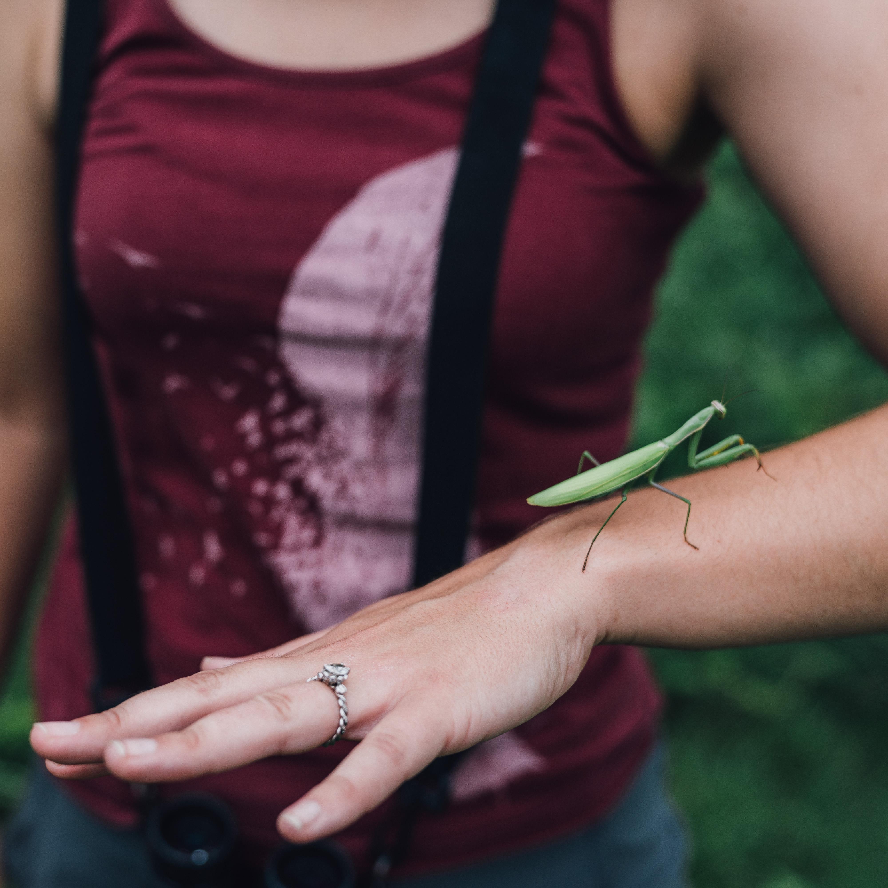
Q1. Looking at this photo, what's the depth of the silver engagement ring (inches)? Tell me briefly.
A1. The camera is 11.6 inches from the silver engagement ring.

Q2. Longest visible extent of the silver engagement ring (inches)? Tell me briefly.
A2. I'd say 0.7 inches.

